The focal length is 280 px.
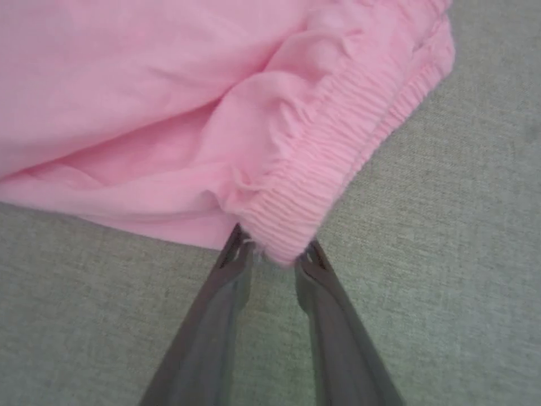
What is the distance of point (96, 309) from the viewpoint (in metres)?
0.096

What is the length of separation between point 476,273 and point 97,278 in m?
0.143

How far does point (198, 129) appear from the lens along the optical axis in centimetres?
11.3

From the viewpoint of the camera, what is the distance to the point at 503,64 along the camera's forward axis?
13.7 centimetres

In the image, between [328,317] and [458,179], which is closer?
[328,317]

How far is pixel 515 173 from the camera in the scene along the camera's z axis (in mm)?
121

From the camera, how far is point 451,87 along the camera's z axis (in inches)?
5.14

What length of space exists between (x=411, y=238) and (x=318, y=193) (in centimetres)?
4.8

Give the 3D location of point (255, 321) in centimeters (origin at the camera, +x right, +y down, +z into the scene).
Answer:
(-0.5, 4.2, 9.9)

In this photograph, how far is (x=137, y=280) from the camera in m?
0.100

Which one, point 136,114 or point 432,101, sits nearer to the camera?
point 136,114

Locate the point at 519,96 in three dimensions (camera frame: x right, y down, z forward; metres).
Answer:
(0.119, -0.051, 0.132)

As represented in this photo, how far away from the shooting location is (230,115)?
0.341 ft

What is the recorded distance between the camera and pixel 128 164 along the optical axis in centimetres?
10.8

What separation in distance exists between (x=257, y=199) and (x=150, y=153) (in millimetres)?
52

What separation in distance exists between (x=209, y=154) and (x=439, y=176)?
0.095 meters

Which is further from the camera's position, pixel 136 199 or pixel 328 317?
pixel 136 199
